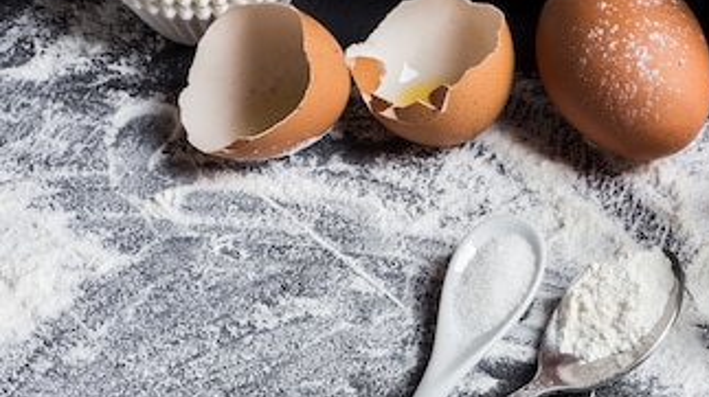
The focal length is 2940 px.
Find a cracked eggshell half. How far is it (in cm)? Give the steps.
Position in the image: (264, 84)
Edges: (185, 130), (334, 40)
Apparent size = √((334 − 185)² + (130 − 40)²) = 174 px
Actual size ≈ 4.6 cm
Depth = focal length × actual size ÷ apparent size = 2940 × 4.6 ÷ 174 = 77.7 cm
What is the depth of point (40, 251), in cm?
77.0
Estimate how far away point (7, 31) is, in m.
0.821
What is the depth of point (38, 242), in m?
0.772
